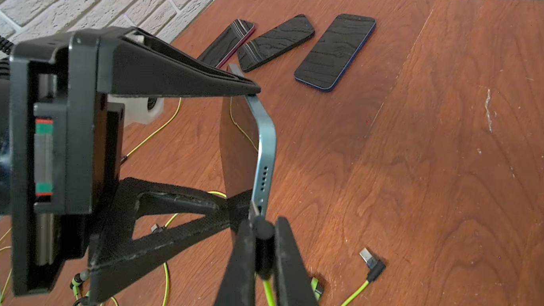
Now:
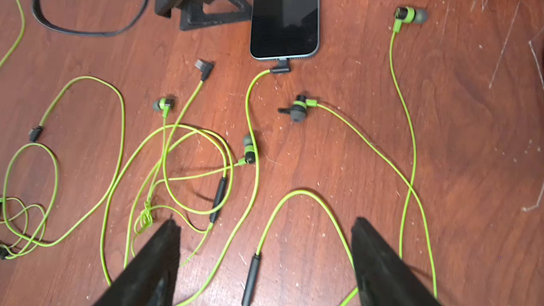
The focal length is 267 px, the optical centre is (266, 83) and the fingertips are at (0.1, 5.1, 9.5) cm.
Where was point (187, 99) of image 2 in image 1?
[345, 296]
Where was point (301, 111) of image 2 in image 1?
out of view
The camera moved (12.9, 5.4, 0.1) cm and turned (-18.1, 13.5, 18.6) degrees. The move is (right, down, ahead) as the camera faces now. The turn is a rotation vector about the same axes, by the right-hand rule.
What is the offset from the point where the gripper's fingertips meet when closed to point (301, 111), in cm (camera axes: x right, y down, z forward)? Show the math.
Match in image 1: out of view, so can't triangulate
Depth ~ 22.8 cm
Right of the camera ~ 3.0 cm
Down from the camera ~ 2.2 cm
From the fingertips = (right, down, depth) - fingertips = (3.0, 2.2, 22.8) - (0.1, 5.1, 9.5) = (2.9, -2.9, 13.3) cm
Between the fingers? no
